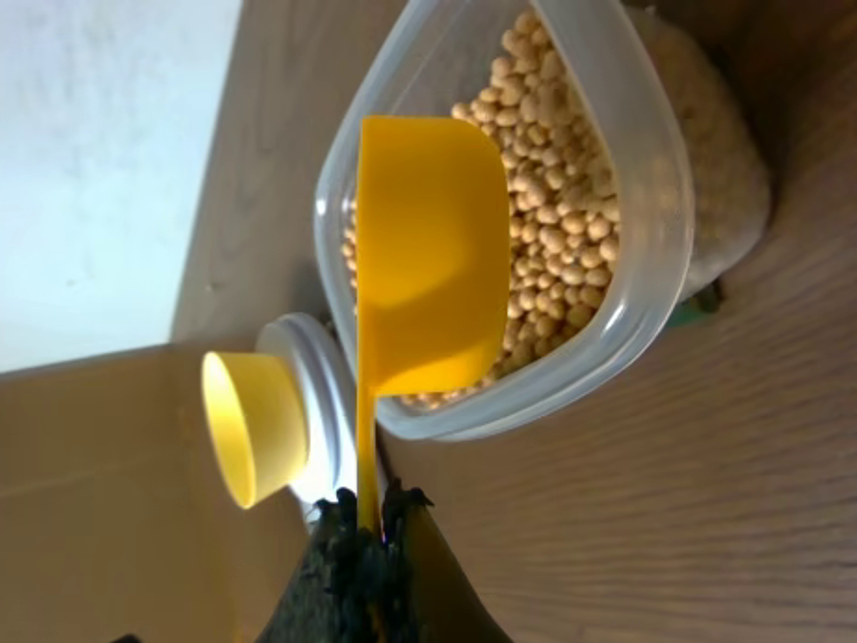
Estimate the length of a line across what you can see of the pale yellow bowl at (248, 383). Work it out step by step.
True size ~ 9.9 cm
Edge pixels: (244, 354), (269, 493)
Size in the image = sqrt((269 - 244)**2 + (493 - 354)**2) = 141 px
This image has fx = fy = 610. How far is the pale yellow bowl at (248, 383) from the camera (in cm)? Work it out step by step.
Distance = focal length * true size / size in the image = 610 * 9.9 / 141 = 42.8 cm
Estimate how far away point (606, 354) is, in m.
0.138
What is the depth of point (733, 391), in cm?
18.4
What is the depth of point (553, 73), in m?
0.169
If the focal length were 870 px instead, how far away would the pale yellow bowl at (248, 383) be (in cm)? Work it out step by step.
Distance = focal length * true size / size in the image = 870 * 9.9 / 141 = 61.1 cm
